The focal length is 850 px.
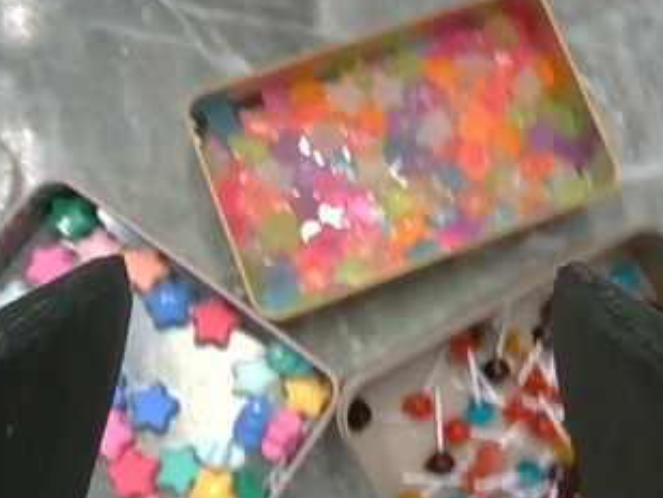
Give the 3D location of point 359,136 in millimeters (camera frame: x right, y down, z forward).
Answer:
(15, -59, 437)

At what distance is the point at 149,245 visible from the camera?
0.42 metres

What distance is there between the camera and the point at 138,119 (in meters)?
0.45

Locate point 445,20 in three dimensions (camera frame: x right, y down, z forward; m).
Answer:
(0.059, -0.118, 0.425)

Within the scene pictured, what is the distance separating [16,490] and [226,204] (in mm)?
321

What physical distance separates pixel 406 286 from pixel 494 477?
103 mm

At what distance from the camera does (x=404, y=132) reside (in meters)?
0.44

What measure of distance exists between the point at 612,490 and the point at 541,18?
13.97 inches

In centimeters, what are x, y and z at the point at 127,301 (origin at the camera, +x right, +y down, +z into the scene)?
(-3.6, 0.9, 15.2)

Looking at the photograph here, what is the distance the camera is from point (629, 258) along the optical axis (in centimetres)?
44.3

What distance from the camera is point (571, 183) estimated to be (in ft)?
1.44

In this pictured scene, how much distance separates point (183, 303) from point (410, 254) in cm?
11.6

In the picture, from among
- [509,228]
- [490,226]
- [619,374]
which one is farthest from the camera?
[490,226]

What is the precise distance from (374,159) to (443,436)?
0.14m

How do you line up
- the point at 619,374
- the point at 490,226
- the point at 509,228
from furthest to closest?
1. the point at 490,226
2. the point at 509,228
3. the point at 619,374

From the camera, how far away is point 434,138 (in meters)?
0.44

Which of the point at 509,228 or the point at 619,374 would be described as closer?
the point at 619,374

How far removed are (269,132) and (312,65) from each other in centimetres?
4.1

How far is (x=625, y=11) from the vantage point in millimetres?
470

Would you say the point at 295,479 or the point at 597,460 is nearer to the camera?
the point at 597,460

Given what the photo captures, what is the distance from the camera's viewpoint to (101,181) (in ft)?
1.44

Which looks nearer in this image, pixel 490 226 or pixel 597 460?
pixel 597 460

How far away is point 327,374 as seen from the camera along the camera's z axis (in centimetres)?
39.0
